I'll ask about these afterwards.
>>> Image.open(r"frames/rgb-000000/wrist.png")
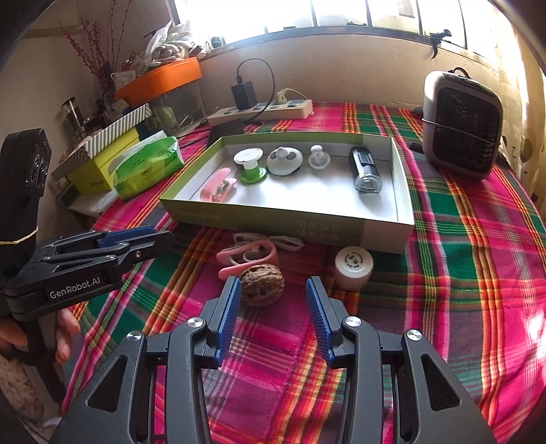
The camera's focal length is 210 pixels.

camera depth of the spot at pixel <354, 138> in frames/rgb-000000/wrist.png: 22.6 cm
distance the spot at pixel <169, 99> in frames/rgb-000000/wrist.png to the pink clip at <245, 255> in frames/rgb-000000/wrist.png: 54.7 cm
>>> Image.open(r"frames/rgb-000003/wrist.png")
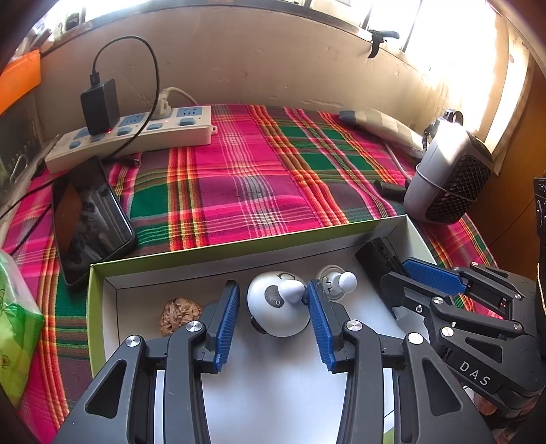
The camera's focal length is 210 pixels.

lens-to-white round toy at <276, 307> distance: 11.1 cm
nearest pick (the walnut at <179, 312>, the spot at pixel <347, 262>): the walnut at <179, 312>
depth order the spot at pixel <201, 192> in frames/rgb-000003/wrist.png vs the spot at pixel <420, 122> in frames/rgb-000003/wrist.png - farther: the spot at pixel <420, 122> in frames/rgb-000003/wrist.png
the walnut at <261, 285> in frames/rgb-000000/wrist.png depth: 13.0 cm
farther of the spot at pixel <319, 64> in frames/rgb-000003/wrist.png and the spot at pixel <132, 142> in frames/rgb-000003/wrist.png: the spot at pixel <319, 64> in frames/rgb-000003/wrist.png
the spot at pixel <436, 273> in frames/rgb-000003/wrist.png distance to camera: 12.3 cm
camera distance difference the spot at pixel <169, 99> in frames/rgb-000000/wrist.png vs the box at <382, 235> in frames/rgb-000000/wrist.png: 31.5 cm
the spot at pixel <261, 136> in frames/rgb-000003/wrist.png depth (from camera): 26.2 cm
